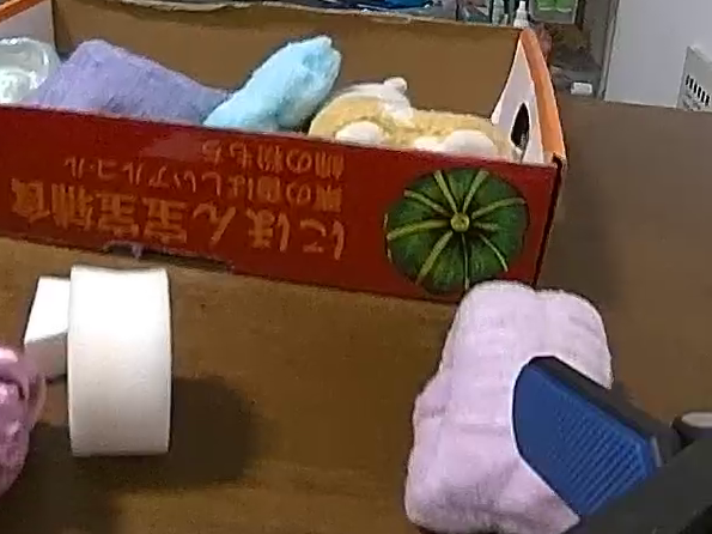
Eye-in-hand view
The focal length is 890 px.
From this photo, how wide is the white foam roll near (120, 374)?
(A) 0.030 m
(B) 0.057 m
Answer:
(A) 0.030 m
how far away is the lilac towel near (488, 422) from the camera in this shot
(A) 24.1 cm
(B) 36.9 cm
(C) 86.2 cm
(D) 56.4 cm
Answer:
(A) 24.1 cm
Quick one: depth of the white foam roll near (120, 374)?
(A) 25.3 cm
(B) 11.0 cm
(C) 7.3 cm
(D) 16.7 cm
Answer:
(A) 25.3 cm
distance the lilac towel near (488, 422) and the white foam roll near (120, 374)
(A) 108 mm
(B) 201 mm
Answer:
(A) 108 mm
